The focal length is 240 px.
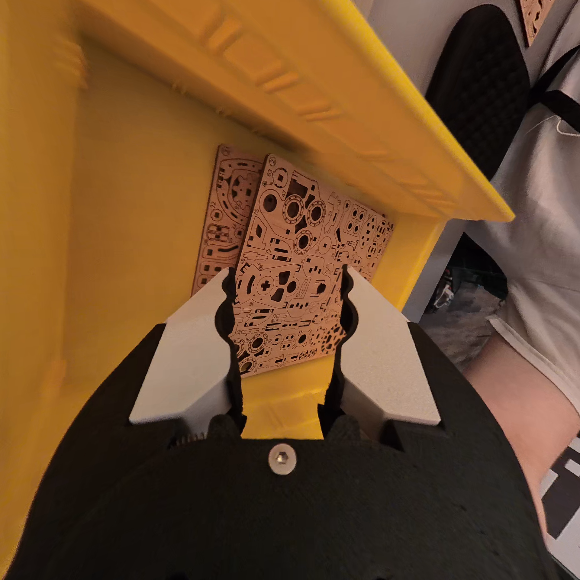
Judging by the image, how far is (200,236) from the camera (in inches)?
6.35

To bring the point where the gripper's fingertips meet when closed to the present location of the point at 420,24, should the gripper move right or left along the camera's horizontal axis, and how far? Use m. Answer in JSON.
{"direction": "right", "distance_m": 0.104}

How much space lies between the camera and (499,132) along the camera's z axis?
28.2 cm

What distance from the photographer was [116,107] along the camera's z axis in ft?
0.38

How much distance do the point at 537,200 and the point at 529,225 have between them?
0.03m

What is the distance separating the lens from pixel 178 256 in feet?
0.52

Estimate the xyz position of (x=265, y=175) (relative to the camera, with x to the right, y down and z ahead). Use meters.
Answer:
(-0.016, -0.073, 0.154)

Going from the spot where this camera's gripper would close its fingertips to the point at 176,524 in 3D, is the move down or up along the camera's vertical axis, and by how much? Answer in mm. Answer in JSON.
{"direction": "down", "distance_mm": 55}

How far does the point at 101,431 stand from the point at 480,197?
0.22 meters

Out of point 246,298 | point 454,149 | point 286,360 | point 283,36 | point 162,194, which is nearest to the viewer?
point 283,36

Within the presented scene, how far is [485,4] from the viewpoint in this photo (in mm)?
204

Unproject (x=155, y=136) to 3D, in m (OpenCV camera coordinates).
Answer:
(-0.071, -0.081, 0.128)

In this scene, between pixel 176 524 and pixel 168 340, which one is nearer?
pixel 176 524

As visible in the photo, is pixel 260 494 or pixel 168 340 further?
pixel 168 340

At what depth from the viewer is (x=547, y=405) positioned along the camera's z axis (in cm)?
33.1

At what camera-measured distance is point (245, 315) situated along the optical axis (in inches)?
7.37

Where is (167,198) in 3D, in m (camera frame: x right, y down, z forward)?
(-0.072, -0.053, 0.143)

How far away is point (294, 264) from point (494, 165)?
12.21 inches

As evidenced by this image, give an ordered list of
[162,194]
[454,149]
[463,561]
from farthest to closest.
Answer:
[162,194] → [454,149] → [463,561]

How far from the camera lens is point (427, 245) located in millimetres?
239

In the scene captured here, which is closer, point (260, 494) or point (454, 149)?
point (260, 494)

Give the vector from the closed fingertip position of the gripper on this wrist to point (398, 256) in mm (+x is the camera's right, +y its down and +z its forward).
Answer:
(115, -21, 104)

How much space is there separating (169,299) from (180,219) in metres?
0.06

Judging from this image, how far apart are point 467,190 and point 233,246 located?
154 mm

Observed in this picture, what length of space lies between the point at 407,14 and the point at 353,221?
0.15m

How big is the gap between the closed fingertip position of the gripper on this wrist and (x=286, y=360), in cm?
12.1

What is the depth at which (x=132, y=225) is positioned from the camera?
138mm
